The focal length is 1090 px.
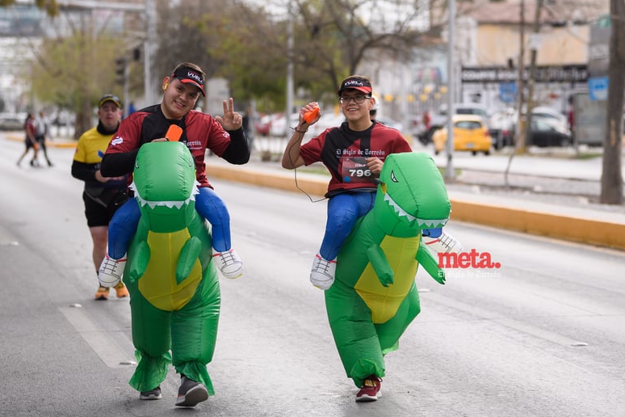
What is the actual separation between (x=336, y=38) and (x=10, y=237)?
20196mm

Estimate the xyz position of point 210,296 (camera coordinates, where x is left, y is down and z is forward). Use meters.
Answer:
(0.57, 0.49, 6.08)

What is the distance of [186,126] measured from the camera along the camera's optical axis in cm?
619

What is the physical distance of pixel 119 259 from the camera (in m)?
6.03

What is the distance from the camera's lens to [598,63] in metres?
36.1

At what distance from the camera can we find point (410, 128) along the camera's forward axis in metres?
67.3

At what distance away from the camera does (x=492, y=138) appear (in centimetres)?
4575

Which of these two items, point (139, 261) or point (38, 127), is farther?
point (38, 127)

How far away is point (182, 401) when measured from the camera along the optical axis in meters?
6.01

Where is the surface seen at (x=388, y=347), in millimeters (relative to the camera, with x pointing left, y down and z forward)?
(-439, 802, 6308)

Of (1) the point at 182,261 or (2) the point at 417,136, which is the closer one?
(1) the point at 182,261

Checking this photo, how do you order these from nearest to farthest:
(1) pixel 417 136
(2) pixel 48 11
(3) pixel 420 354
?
(3) pixel 420 354 → (2) pixel 48 11 → (1) pixel 417 136

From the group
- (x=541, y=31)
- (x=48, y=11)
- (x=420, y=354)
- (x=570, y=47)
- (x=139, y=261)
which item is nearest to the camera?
(x=139, y=261)

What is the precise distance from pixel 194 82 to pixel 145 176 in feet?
2.30

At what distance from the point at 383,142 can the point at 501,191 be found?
16.9 m

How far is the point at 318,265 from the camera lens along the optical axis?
20.1 ft

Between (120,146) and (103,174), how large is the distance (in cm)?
18

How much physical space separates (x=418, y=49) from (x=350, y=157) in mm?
27163

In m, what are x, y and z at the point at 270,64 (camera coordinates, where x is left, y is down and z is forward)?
(1.35, -4.60, 34.90)

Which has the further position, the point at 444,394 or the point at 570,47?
the point at 570,47

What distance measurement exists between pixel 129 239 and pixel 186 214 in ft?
1.56

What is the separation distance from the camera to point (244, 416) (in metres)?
5.93

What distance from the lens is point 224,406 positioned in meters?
6.16
